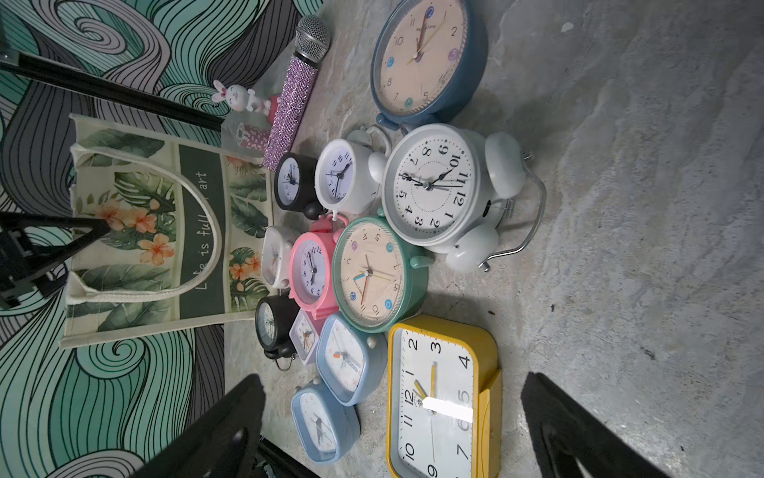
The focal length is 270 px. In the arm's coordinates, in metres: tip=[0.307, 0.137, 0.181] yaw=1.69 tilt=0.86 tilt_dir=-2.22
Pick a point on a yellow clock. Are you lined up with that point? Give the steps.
Yellow clock: pixel (439, 396)
Where the gripper would land if lowered vertically: (523, 315)
Gap right in the picture ≈ -0.073 m
Gap up in the picture ≈ -0.078 m
Picture right, in the arm's axes = (cos(yaw), sin(yaw)) = (cos(1.69), sin(1.69)) = (-0.119, 0.993)
Picture up, in the arm's axes = (-sin(yaw), cos(yaw)) = (-0.993, -0.119)
Move = gap right * picture right + gap up * picture up = -0.073 * (-0.119, 0.993) + (-0.078) * (-0.993, -0.119) = (0.086, -0.063) m
New position = tip + move = (0.307, 0.137) + (0.086, -0.063) = (0.393, 0.074) m
Distance to move = sqrt(0.086^2 + (-0.063)^2) = 0.107 m
Lined up (within 0.02 m)? 0.107 >= 0.02, so no
